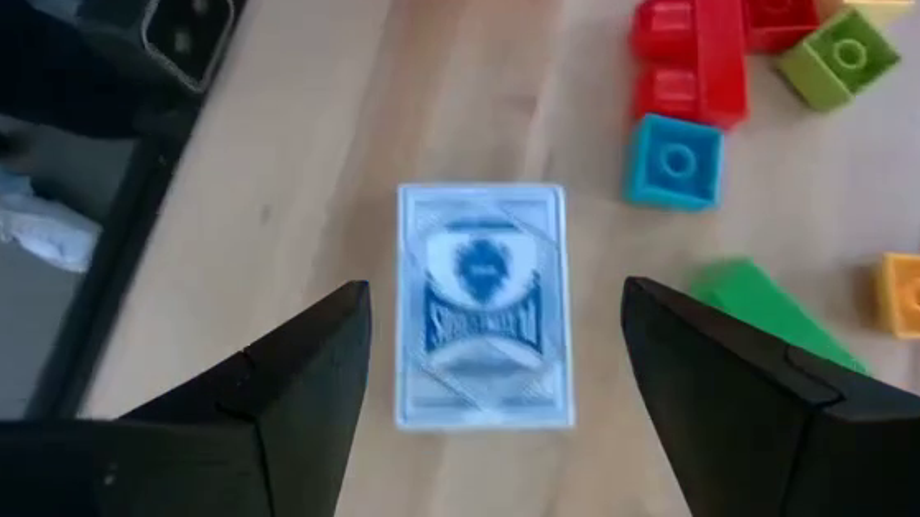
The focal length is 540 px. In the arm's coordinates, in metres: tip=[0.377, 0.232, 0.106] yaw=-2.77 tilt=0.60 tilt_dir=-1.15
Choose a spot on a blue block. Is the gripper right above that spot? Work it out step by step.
Blue block: pixel (673, 160)
Where the gripper would land: (494, 326)
Gap right in the picture ≈ 0.074 m
Gap up in the picture ≈ 0.065 m
Picture right, in the arm's axes = (cos(yaw), sin(yaw)) = (cos(-2.77), sin(-2.77)) = (-0.932, -0.363)
Picture up, in the arm's axes = (-sin(yaw), cos(yaw)) = (0.363, -0.932)
Move = gap right × picture right + gap up × picture up = 0.074 × (-0.932, -0.363) + 0.065 × (0.363, -0.932) = (-0.045, -0.087) m
New position = tip + move = (0.377, 0.232) + (-0.045, -0.087) = (0.332, 0.145) m
Length of the move = √((-0.045)² + (-0.087)²) = 0.098 m
Lined up (within 0.02 m)? 0.098 ≥ 0.02, so no
